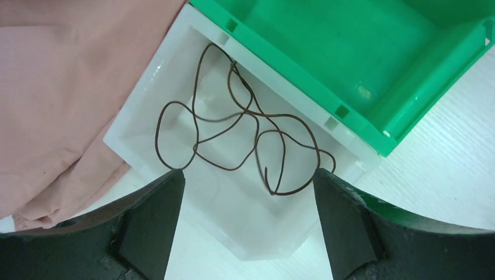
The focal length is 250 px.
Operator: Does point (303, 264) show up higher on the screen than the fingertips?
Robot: No
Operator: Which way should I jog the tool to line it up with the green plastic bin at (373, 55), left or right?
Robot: Right
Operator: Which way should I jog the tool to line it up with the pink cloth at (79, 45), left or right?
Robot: Left
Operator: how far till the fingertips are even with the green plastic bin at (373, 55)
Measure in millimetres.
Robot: ~113mm
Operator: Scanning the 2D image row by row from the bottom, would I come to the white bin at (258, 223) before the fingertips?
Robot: Yes
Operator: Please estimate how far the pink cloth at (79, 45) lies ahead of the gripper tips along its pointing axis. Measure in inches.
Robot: ~5.7in
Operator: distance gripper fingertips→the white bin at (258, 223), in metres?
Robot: ~0.091m
